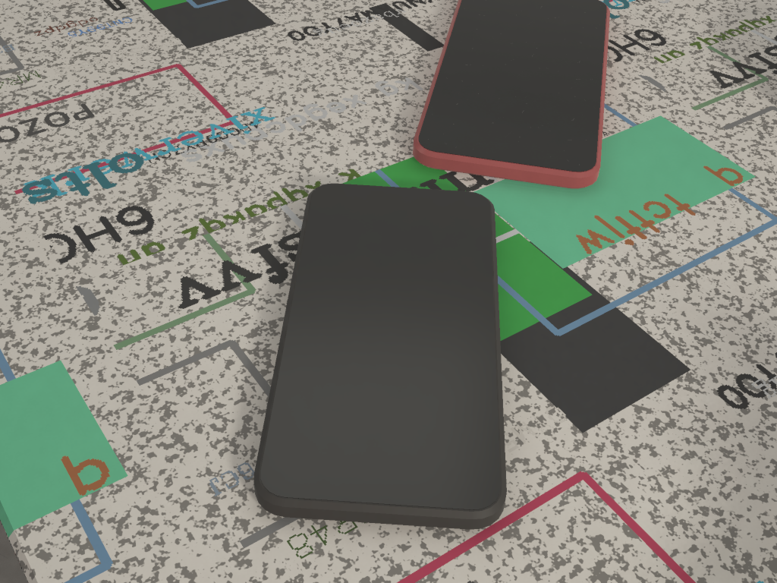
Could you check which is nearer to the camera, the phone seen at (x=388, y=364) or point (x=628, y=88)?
the phone seen at (x=388, y=364)
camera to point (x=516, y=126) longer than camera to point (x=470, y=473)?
yep
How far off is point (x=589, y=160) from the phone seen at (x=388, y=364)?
approximately 14.0 centimetres
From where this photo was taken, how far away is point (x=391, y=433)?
approximately 27.9 centimetres
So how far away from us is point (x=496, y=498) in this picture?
approximately 26.4 centimetres
